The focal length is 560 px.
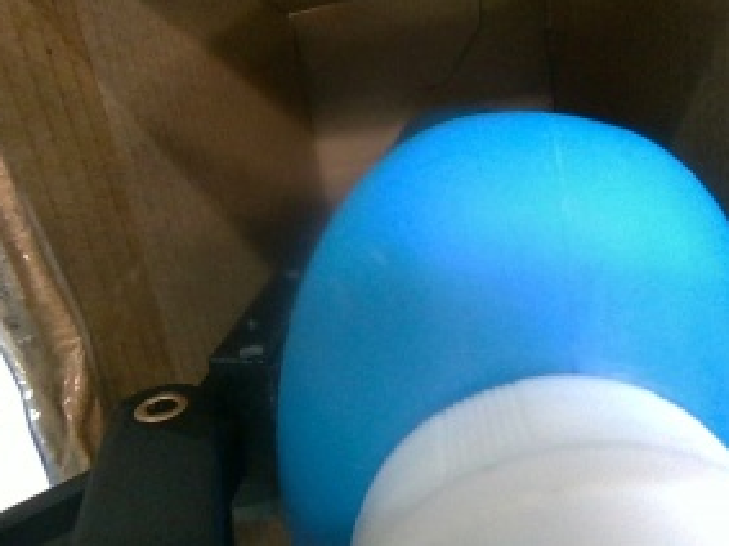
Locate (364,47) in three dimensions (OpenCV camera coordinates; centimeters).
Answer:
(0.0, -9.1, 22.5)

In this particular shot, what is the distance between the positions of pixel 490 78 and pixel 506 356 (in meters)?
0.185

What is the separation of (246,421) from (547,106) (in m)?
0.187

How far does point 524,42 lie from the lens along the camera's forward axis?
0.214 meters

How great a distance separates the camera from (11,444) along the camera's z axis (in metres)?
0.302

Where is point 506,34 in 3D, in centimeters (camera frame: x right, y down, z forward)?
(5.6, -9.4, 21.5)

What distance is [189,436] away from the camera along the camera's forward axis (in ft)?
0.225

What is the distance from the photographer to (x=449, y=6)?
0.708 ft

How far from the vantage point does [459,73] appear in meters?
0.222

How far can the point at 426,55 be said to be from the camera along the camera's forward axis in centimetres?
22.2

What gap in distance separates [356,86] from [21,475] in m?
0.259

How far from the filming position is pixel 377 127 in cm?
23.2

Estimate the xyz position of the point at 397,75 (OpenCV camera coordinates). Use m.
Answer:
(0.014, -0.080, 0.226)

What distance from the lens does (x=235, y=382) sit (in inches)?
3.13

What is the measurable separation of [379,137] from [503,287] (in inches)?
7.14

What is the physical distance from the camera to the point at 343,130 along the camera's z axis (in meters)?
0.234

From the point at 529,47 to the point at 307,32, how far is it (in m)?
0.089
